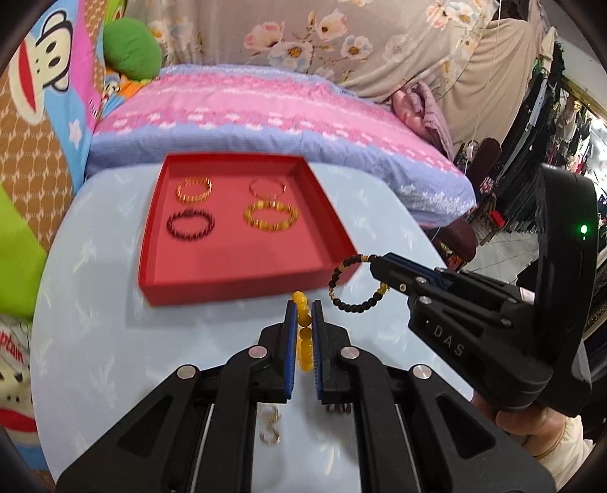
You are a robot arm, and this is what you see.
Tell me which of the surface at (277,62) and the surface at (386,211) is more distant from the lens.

The surface at (277,62) is the more distant one.

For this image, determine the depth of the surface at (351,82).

1043 mm from the camera.

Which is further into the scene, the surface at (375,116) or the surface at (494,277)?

The surface at (494,277) is more distant.

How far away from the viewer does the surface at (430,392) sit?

That's 51 mm.

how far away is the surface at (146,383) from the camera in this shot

The depth is 159 mm.

